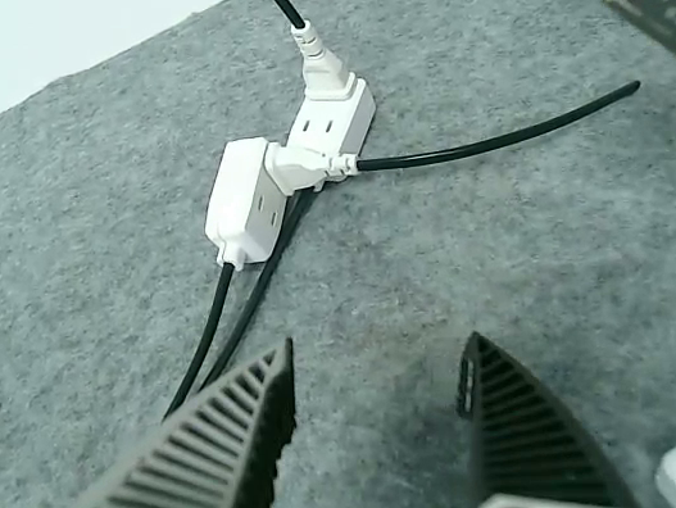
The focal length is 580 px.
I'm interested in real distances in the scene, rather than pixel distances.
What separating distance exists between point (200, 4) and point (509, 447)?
1.323 feet

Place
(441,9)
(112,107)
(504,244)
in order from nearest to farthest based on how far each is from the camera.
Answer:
(504,244), (441,9), (112,107)

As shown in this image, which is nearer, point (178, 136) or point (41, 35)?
point (178, 136)

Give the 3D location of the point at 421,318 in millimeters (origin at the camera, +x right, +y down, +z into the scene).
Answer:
(31, 24, 214)

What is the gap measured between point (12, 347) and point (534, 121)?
10.33 inches

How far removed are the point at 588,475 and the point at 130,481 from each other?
67mm

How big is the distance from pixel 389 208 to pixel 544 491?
175 mm

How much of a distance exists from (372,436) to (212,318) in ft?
0.260

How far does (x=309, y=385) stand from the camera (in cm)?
21.3

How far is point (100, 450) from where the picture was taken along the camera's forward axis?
0.743ft

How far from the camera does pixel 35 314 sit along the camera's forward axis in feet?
0.939

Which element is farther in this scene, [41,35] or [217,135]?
[41,35]

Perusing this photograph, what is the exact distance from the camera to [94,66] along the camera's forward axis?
16.68 inches

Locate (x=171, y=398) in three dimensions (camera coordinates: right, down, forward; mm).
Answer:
(-66, 57, 230)

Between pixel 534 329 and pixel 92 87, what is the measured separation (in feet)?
1.130

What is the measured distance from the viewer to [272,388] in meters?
0.105

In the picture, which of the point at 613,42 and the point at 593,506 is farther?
the point at 613,42

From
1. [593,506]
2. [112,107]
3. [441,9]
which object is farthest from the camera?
[112,107]

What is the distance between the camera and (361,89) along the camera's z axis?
0.272 m

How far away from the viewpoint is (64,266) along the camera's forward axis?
30.0cm

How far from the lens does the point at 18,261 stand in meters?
0.315

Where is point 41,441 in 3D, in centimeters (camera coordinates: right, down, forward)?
(-12.0, 7.6, 23.9)

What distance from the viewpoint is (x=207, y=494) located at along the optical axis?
0.268 ft
